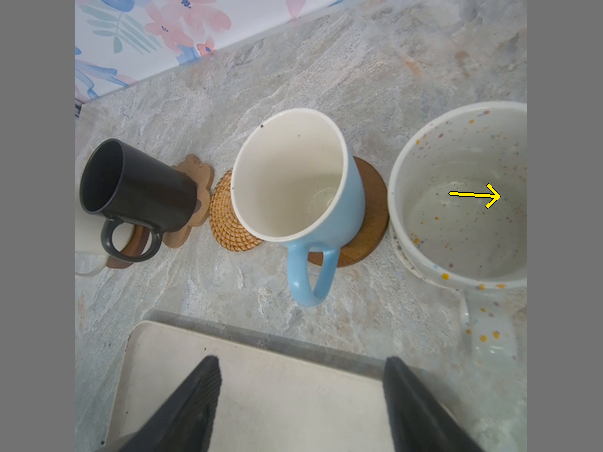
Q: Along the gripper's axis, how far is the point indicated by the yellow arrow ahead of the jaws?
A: 0.118 m
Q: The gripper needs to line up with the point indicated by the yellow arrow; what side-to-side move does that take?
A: 0.153 m right
